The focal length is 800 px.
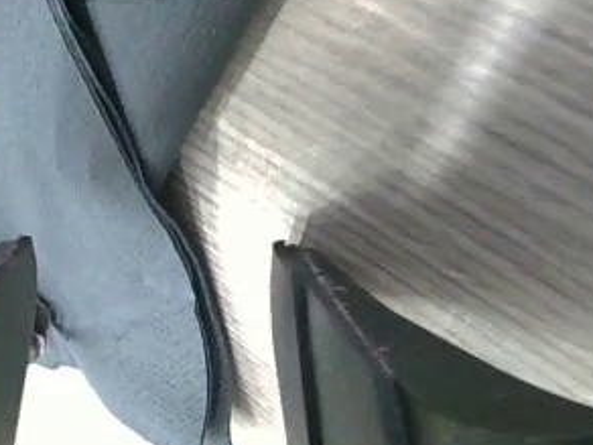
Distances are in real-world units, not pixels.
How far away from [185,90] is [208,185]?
0.03 m

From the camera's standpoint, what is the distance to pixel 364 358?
0.323ft

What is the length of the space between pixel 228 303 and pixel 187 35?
7.2cm

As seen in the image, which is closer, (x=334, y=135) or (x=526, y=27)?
(x=526, y=27)

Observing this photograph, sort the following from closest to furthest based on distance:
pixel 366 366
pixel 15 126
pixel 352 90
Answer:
1. pixel 366 366
2. pixel 352 90
3. pixel 15 126

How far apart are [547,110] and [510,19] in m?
0.01

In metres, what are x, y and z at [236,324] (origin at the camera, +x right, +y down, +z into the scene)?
(-0.014, 0.022, 0.178)

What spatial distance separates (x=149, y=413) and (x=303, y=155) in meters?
0.10

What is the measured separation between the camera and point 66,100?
0.472 ft

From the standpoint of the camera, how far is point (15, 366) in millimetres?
130

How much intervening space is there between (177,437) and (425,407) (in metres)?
0.14

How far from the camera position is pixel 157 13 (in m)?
0.12

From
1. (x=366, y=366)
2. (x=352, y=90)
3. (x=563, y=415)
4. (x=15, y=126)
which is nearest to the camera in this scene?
(x=563, y=415)

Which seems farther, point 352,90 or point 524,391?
point 352,90

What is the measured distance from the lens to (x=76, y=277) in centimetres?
19.1

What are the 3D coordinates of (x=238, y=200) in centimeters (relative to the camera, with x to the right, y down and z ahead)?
(-1.1, -0.4, 15.4)

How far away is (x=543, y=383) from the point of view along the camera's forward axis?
0.14 m

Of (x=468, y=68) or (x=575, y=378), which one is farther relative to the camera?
(x=575, y=378)

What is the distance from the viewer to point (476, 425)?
0.07 meters

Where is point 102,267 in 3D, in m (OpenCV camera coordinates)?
(-0.045, 0.010, 0.182)

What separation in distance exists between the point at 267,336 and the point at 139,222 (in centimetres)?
3.7

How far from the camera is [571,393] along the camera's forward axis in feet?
0.44

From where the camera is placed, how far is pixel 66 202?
0.554ft
